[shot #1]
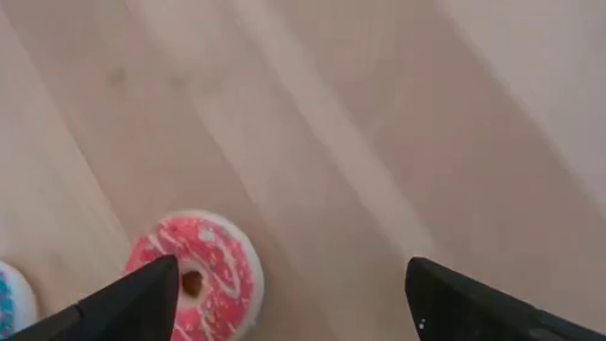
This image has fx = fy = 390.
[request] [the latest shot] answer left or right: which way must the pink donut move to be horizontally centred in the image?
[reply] right
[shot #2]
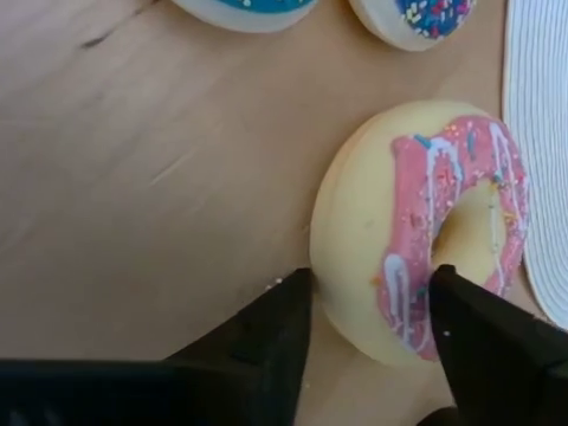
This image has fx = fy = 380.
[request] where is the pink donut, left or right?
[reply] right
